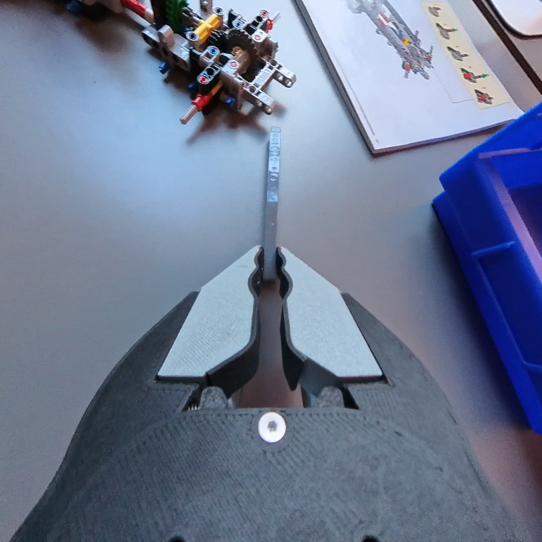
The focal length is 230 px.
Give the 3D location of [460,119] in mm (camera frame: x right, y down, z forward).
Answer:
(186, -149, 224)

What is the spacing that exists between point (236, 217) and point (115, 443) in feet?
0.430

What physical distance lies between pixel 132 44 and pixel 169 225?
15.0 cm

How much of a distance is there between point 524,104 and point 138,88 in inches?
15.78

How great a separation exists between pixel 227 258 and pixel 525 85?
410 millimetres

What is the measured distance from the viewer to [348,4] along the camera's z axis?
0.752ft

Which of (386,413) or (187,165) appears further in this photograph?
(187,165)

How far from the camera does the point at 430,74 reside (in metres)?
0.232

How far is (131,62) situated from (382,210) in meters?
0.222

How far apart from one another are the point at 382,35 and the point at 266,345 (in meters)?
0.319

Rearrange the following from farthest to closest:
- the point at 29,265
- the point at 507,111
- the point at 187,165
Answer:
the point at 507,111, the point at 187,165, the point at 29,265

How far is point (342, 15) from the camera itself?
0.223 m

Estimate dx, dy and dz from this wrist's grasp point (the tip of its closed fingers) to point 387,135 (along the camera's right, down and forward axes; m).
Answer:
(0.102, -0.104, 0.047)

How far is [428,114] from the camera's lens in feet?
0.711

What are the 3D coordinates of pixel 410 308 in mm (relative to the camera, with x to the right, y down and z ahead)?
(103, 28, 168)

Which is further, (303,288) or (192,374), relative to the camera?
(303,288)

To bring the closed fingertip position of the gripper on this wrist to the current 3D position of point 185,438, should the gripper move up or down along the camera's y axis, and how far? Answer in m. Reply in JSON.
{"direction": "down", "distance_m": 0.049}

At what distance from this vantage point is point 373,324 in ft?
0.265

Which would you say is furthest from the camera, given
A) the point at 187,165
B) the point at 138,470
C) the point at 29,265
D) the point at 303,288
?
the point at 187,165

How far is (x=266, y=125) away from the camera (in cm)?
18.0

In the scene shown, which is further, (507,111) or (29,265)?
(507,111)

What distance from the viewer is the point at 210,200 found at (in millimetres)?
156

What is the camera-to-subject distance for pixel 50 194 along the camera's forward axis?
13.6 cm

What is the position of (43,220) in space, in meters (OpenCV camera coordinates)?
(-0.132, -0.030, 0.132)

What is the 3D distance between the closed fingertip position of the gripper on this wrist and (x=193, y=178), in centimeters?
7.3

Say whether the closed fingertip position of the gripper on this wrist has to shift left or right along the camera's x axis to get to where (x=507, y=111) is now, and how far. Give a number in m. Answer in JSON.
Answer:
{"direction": "right", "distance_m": 0.247}

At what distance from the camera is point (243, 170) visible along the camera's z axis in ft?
0.548
